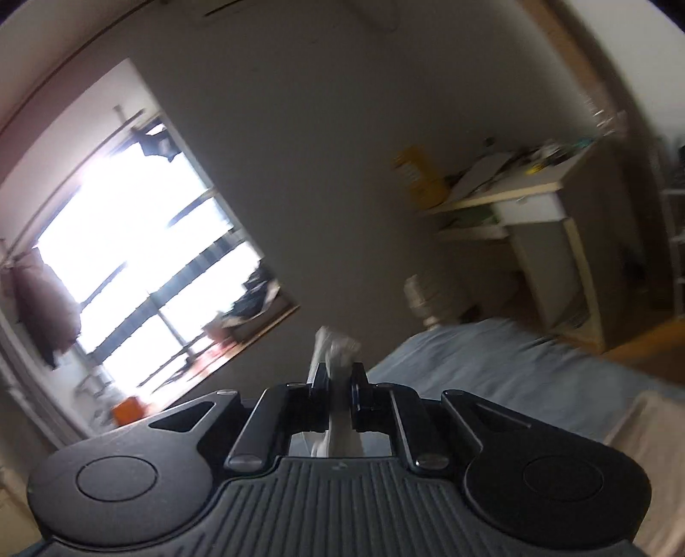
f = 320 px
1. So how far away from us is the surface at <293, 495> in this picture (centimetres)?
~5 cm
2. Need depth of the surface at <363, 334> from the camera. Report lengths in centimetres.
~144 cm
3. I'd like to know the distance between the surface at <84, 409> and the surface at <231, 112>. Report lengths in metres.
~1.90 m
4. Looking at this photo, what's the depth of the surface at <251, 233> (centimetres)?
~130 cm
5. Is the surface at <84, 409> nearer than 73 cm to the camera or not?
Nope
